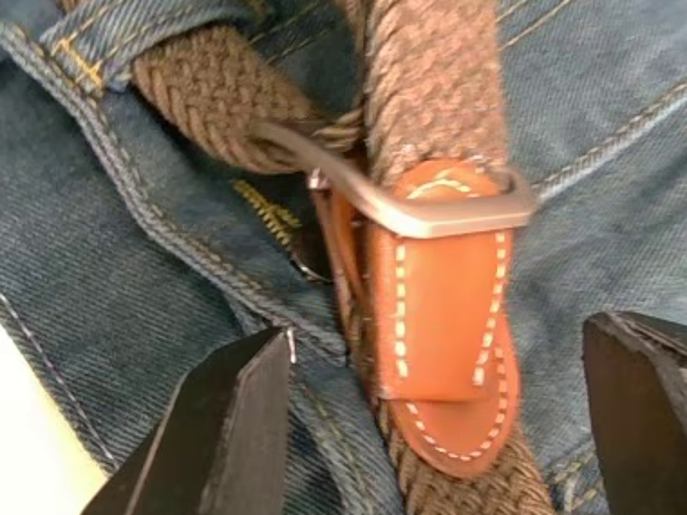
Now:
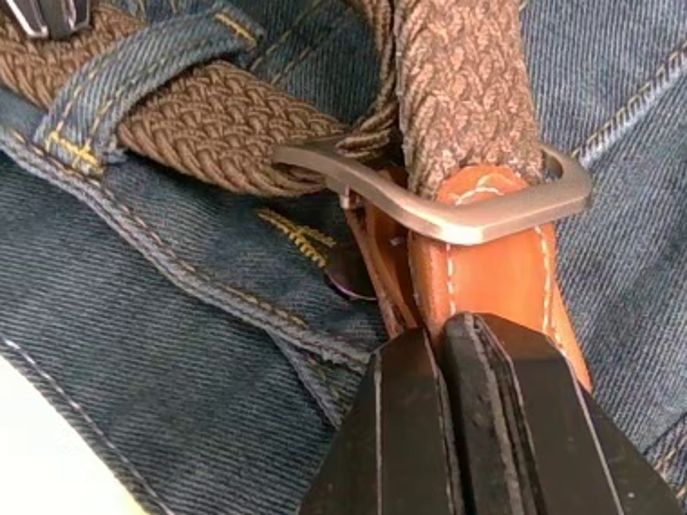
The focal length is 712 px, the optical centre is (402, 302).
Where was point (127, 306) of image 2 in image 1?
[96, 247]
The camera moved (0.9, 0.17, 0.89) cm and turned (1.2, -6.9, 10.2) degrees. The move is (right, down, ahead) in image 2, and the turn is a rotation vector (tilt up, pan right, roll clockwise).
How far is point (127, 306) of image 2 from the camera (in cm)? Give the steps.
Same point in image 1: (96, 247)
Lens distortion: small
Corrected for the turn = (96, 247) rotated by (-1.2, 6.9, -10.2) degrees = (189, 309)
Disparity in x = 189 − 127 = 62 px
Pixels from centre = 189 − 402 = -213 px
Depth = (focal length × move right − pixels from centre × move ahead) ÷ disparity = (712 × 0.9 − (-213) × 0.89) ÷ 62 = (640.8 − (-189.57)) ÷ 62 = 830.37 ÷ 62 = 13.4 cm
